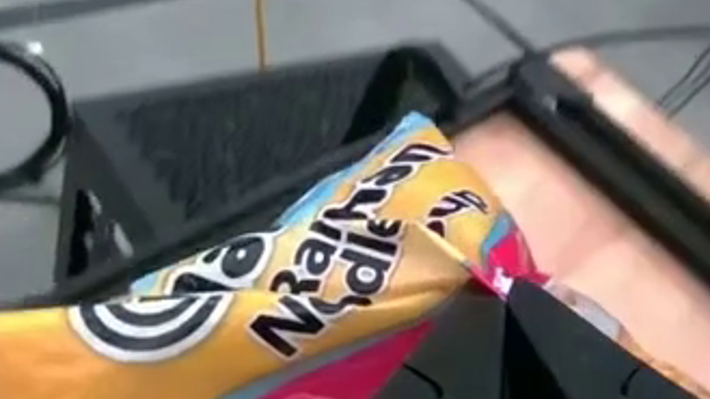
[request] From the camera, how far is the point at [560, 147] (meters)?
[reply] In camera coordinates, the point at [560, 147] has a depth of 0.535 meters.
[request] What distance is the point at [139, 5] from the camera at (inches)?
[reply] From the lens, the point at [139, 5] is about 74.5 inches away.
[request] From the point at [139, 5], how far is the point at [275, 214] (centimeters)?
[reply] The straight-line distance between the point at [139, 5] and the point at [275, 214] is 166.5 centimeters.
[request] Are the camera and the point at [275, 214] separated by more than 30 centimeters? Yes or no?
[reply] yes
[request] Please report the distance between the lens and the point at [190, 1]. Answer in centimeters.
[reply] The z-distance from the camera to the point at [190, 1] is 197.3 centimeters.
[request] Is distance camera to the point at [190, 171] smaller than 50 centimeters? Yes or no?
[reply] no
